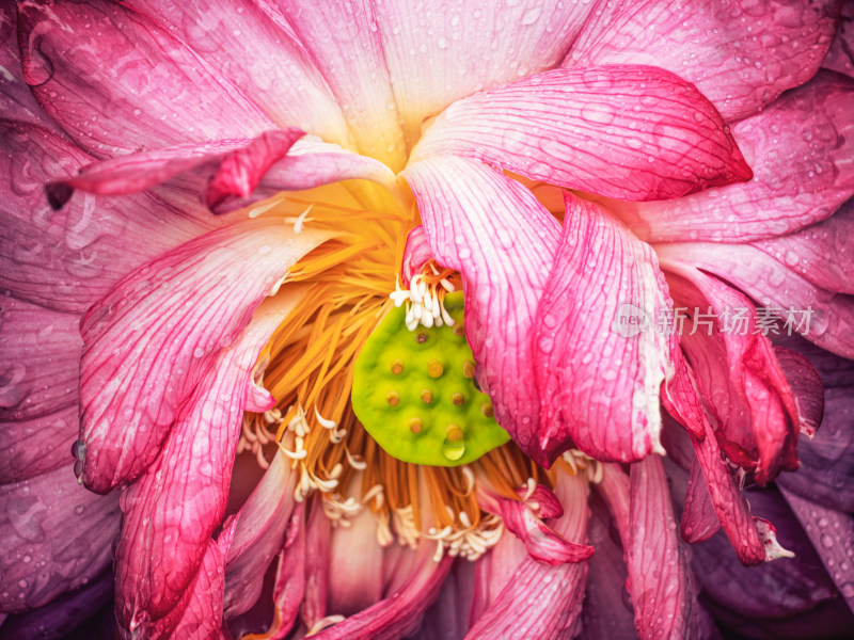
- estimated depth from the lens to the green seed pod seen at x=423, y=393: 229 mm
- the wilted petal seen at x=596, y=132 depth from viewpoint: 189 mm
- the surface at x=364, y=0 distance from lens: 199 mm
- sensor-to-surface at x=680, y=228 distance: 206 mm
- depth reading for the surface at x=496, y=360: 185 mm
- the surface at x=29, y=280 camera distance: 211 mm
